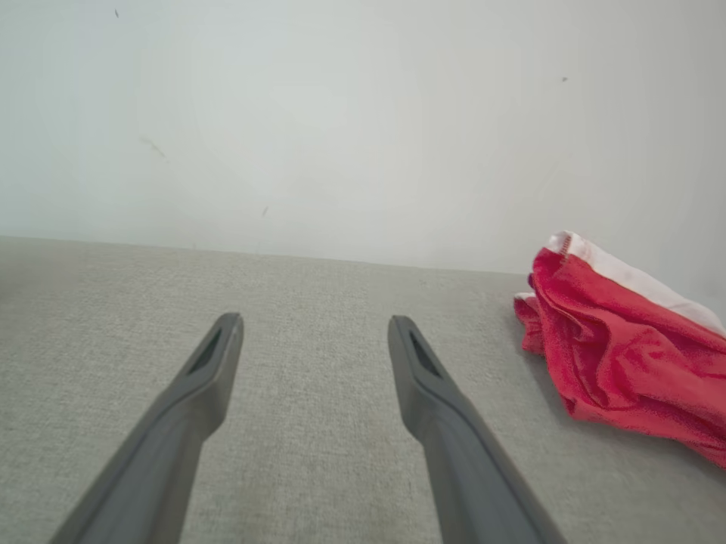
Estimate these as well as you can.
> Point to the crumpled red cloth, then give the depth in centimetres.
(631, 362), 22.8 centimetres
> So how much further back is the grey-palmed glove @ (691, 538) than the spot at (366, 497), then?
I don't see the grey-palmed glove anywhere in the frame.
> Please tell me the depth of the spot at (712, 288) as seen from the camera.
approx. 64.8 centimetres
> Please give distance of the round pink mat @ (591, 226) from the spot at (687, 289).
I don't see any round pink mat in this image.
> Can you tell if the spot at (424, 178) is closer to the camera than the spot at (23, 481)?
no
